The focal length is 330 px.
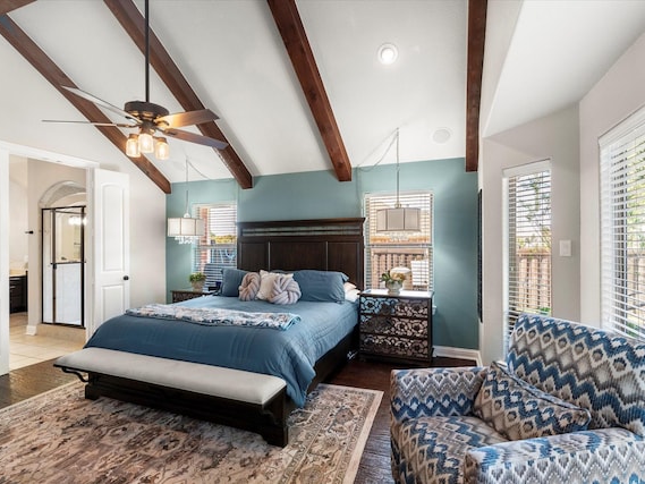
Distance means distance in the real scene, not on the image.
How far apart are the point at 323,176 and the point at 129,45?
2.66 meters

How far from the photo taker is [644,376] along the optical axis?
124 cm

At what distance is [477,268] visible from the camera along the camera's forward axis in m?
3.91

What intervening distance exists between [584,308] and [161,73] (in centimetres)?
456

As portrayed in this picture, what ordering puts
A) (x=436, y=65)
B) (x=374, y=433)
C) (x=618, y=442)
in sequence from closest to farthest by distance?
1. (x=618, y=442)
2. (x=374, y=433)
3. (x=436, y=65)

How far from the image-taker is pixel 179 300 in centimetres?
515

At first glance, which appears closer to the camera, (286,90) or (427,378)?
(427,378)

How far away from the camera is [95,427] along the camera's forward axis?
2554 millimetres

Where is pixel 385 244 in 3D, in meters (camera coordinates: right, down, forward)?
(0.87, 0.03, 4.46)

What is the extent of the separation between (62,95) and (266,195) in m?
2.76

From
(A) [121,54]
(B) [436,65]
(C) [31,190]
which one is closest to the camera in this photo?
(B) [436,65]

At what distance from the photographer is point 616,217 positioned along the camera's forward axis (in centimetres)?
203

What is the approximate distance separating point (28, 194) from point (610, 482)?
7039 mm

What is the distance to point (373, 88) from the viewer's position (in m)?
3.49

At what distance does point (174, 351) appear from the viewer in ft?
8.78

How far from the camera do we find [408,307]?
3799mm

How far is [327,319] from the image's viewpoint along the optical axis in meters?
3.28

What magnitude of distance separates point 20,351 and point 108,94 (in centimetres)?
348

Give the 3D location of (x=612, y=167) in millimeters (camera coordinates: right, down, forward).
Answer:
(1854, -478, 2035)

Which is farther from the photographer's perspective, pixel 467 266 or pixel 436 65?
pixel 467 266

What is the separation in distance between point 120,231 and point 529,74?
5035 mm

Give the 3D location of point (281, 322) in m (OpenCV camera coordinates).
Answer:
(-0.32, 0.64, 2.67)

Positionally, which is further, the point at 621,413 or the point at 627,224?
the point at 627,224
